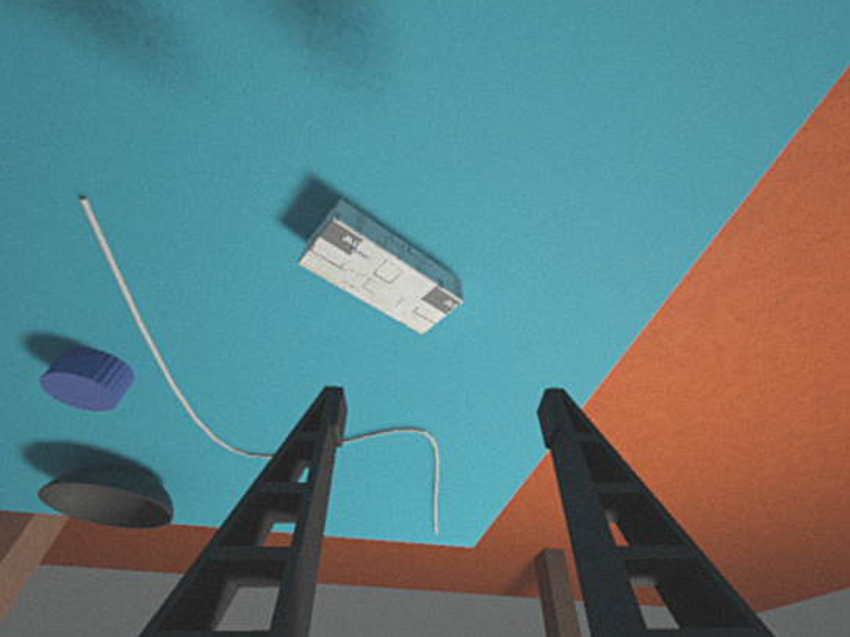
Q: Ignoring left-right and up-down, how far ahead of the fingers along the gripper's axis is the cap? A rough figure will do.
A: That'd be 96 mm.
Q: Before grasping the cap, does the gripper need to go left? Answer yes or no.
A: yes
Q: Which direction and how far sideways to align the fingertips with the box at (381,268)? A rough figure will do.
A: Best guess: 31 mm left.
